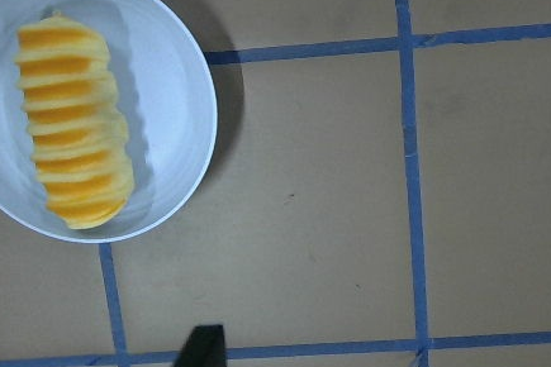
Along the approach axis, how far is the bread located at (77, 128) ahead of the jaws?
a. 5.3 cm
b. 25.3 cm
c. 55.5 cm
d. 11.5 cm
b
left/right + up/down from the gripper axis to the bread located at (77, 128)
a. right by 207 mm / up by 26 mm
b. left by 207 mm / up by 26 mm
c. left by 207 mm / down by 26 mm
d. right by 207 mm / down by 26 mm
b
